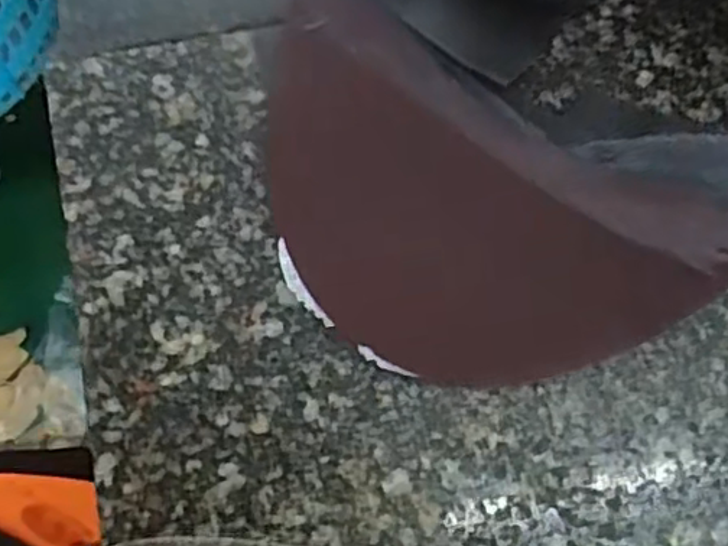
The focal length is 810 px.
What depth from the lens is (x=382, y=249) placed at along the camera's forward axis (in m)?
0.275

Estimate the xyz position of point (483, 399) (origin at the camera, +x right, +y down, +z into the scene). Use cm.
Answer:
(3.8, 4.0, 25.4)

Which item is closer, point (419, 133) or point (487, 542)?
point (487, 542)

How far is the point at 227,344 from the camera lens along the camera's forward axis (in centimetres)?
26.2

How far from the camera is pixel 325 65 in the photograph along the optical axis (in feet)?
0.924

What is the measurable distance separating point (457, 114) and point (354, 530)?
14.1 cm

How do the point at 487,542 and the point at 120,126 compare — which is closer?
the point at 487,542

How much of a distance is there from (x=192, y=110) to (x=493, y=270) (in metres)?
0.116

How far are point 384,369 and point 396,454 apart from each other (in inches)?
1.07

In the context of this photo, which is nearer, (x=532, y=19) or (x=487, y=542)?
(x=487, y=542)

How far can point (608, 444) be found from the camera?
24.8 cm

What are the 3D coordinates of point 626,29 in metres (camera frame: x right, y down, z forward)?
(0.091, -0.084, 0.284)

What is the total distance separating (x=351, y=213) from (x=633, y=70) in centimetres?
10.9

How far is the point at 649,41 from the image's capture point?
28.4cm

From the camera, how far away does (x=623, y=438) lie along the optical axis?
248mm

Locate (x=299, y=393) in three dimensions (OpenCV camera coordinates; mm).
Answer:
(-20, 38, 256)

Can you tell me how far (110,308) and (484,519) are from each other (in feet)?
0.450

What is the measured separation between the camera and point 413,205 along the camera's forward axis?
0.910 ft

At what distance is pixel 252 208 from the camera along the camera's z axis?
0.274 m

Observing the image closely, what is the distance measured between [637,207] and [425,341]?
8.3 cm

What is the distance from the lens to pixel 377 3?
0.922 ft
